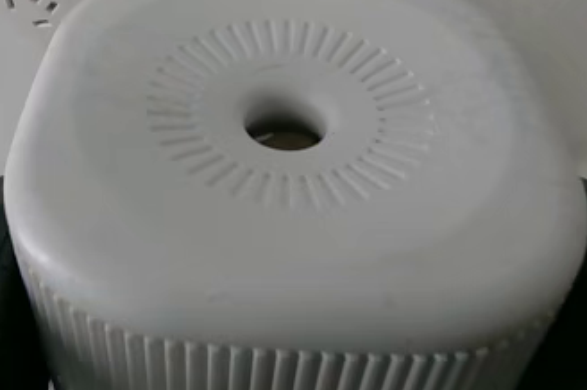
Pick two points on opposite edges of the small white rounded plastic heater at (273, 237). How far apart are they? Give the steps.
Actual span ≈ 5.3 cm
Edge pixels: (13, 237), (586, 237)
Span in the image = 586 - 13 = 573 px
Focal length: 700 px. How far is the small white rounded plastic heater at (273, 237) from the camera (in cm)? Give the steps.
Depth = focal length * actual span / span in the image = 700 * 5.3 / 573 = 6.5 cm
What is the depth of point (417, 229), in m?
0.063
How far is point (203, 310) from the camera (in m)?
0.059
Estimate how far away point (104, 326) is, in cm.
6.1
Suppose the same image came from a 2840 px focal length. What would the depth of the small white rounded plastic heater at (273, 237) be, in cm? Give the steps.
Depth = focal length * actual span / span in the image = 2840 * 5.3 / 573 = 26.3 cm
